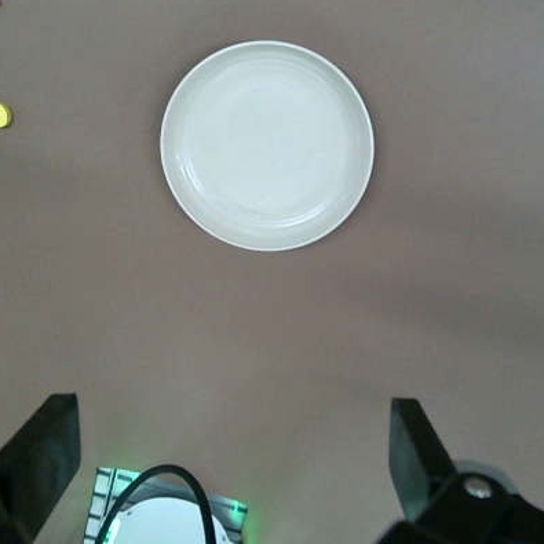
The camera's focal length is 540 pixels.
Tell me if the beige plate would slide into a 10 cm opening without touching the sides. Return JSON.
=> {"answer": false}
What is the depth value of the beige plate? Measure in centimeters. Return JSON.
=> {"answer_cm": 51.3}
